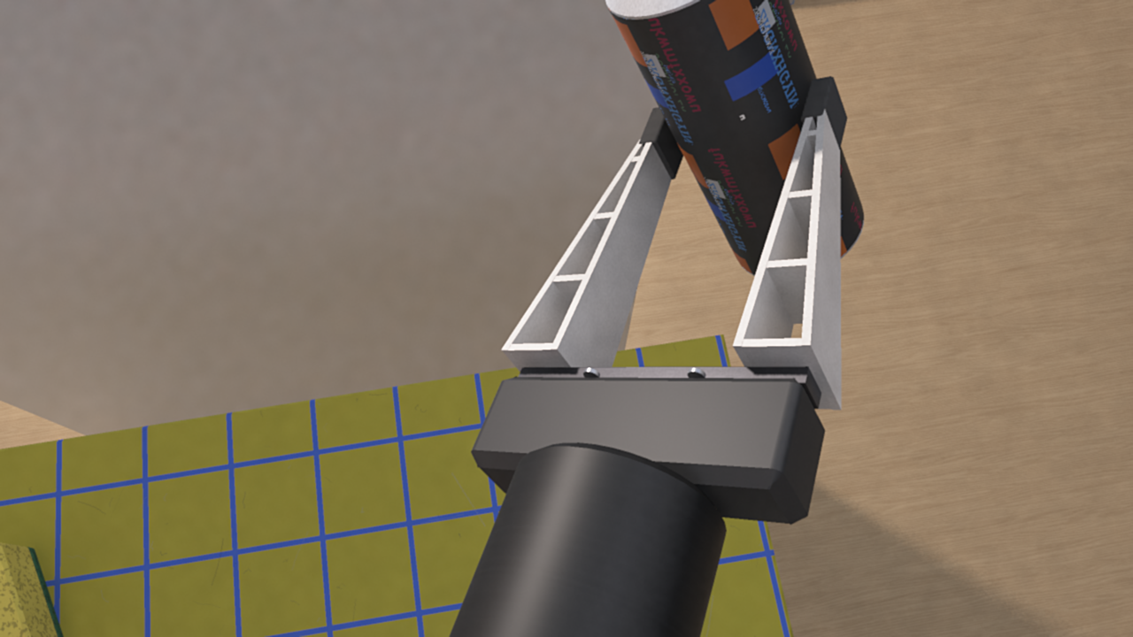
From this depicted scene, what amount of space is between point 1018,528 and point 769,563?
98.9 centimetres

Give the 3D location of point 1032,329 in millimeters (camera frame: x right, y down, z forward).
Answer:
(748, 18, 1471)

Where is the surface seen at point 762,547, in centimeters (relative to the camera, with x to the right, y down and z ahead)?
(12.1, 14.2, 56.8)

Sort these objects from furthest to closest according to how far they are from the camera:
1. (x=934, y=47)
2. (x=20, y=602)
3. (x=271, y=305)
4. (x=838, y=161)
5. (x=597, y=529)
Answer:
(x=934, y=47) → (x=271, y=305) → (x=20, y=602) → (x=838, y=161) → (x=597, y=529)

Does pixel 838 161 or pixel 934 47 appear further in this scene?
pixel 934 47

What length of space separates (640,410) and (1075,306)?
1475mm

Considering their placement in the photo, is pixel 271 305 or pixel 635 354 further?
pixel 271 305

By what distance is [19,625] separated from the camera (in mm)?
517

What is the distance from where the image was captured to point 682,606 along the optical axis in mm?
214

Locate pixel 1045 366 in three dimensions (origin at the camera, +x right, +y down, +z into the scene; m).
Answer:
(0.759, 0.076, 1.451)

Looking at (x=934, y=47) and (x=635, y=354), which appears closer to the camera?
(x=635, y=354)

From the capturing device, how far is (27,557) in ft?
1.82

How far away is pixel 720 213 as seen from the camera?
0.34 metres

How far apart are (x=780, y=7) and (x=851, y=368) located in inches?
48.71

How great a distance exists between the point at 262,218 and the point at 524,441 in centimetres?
57.7

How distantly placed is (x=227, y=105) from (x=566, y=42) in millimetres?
232

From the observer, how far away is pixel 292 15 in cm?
54.2

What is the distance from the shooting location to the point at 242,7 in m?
0.53

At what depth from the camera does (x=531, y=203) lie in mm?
827

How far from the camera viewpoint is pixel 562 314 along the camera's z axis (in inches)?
12.03

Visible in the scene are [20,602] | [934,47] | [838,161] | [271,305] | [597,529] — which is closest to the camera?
[597,529]

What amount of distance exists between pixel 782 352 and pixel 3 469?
54.7 centimetres

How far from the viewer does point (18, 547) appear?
55.0 cm
